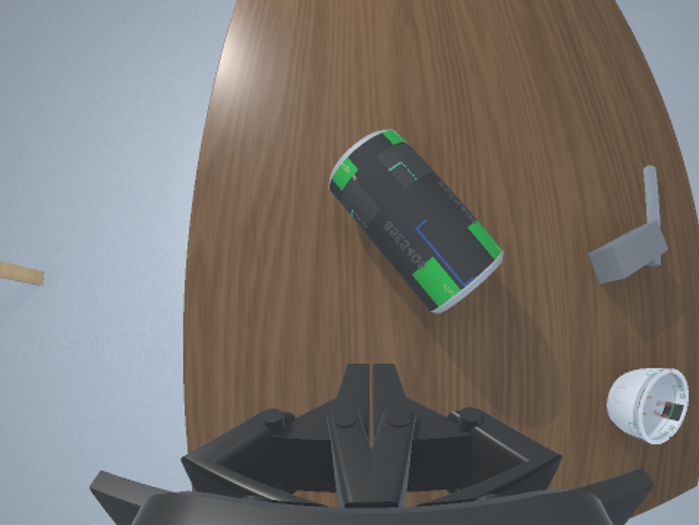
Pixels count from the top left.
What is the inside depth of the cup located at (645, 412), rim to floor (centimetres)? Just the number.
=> 4.9
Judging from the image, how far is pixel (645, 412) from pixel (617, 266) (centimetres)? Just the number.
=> 14.9
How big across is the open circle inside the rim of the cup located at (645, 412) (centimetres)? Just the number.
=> 5.6
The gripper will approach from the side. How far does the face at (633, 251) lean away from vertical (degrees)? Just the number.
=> 90
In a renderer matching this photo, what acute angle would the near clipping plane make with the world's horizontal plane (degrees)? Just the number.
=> 10
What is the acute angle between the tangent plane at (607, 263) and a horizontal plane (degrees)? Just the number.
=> 90
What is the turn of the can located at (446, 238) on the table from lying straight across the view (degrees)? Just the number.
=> 52
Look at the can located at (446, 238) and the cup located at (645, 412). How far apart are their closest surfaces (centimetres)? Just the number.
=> 16.1
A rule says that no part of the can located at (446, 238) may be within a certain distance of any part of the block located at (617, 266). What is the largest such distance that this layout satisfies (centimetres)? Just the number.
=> 10.3
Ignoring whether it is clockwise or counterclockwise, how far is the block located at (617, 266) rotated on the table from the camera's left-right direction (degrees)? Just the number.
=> 20
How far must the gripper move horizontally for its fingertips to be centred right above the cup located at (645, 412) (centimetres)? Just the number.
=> 24.8
